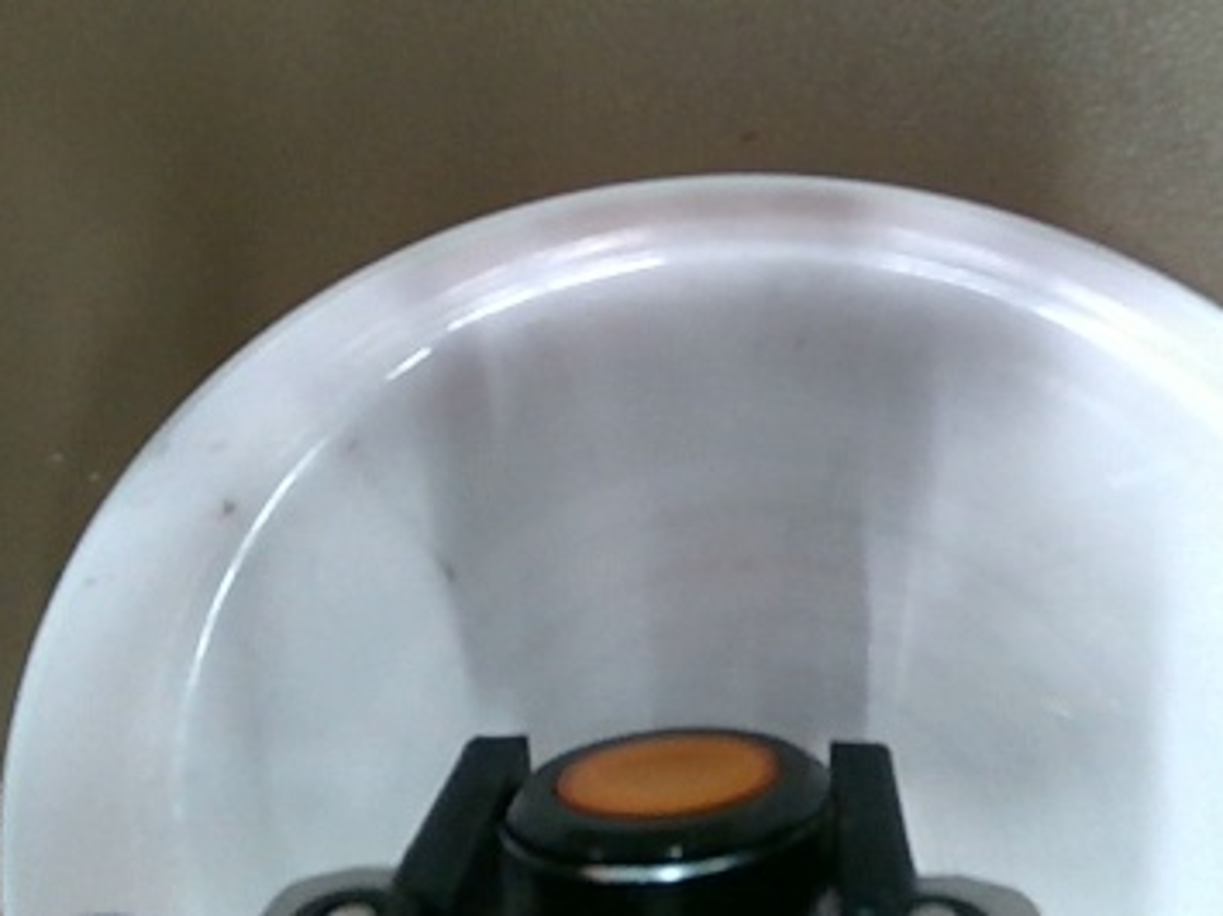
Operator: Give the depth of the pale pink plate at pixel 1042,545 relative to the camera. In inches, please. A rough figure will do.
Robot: approximately 6 inches
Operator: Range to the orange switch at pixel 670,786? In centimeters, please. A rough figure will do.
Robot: approximately 15 centimeters
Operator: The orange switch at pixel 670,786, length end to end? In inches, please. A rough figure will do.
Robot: approximately 1 inch
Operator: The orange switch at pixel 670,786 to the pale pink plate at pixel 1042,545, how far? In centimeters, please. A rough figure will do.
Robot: approximately 5 centimeters
